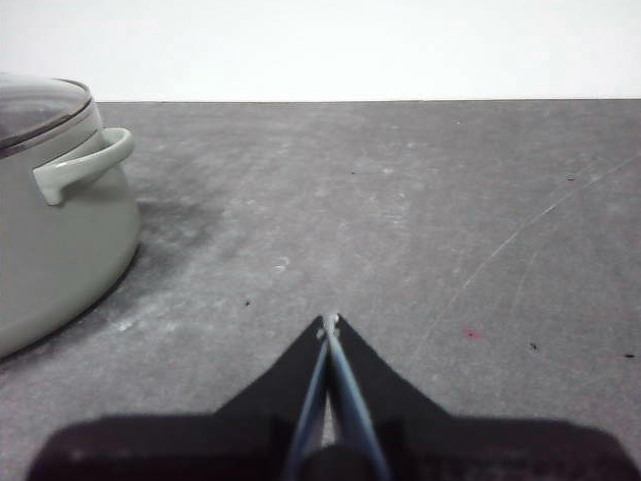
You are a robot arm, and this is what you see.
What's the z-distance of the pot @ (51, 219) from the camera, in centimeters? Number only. 28.8
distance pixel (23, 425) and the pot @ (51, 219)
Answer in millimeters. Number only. 121
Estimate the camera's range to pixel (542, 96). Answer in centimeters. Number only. 69.3
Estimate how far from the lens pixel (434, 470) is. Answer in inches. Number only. 2.1
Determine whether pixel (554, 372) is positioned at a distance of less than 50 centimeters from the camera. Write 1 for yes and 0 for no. 1
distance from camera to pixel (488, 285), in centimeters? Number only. 33.4
